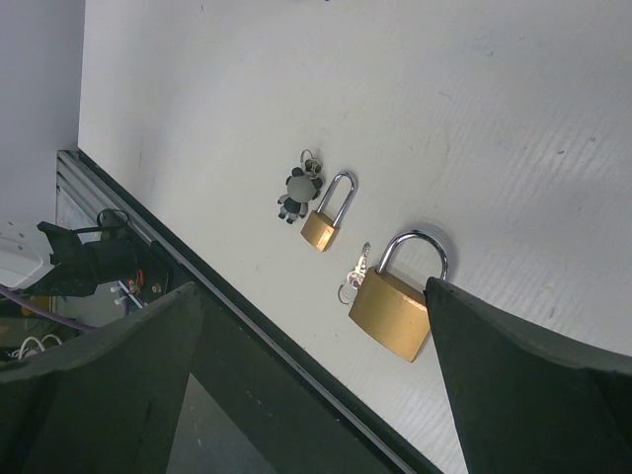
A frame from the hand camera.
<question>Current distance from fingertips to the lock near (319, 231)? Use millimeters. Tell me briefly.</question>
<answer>Distance from the fingertips to the lock near (319, 231): 196 mm.</answer>
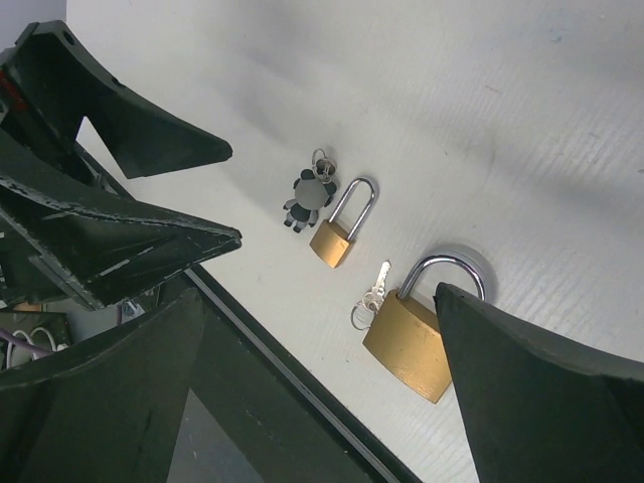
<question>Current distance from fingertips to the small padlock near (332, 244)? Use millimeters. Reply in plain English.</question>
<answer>Distance from the fingertips to the small padlock near (332, 244): 151 mm.</answer>
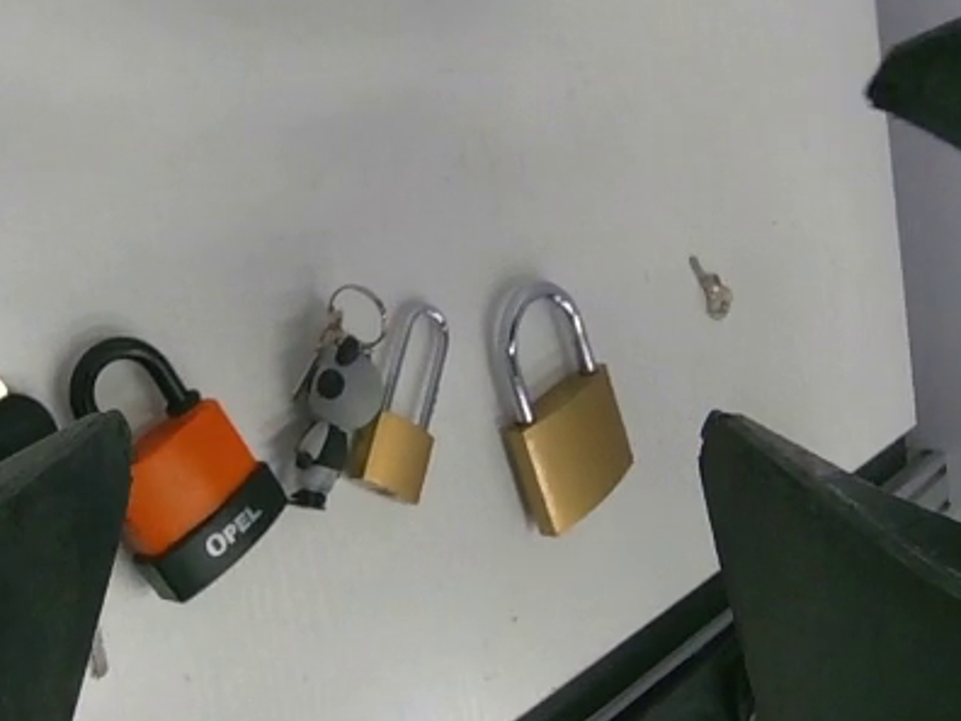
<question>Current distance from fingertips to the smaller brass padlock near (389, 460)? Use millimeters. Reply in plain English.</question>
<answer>Distance from the fingertips to the smaller brass padlock near (389, 460): 185 mm.</answer>
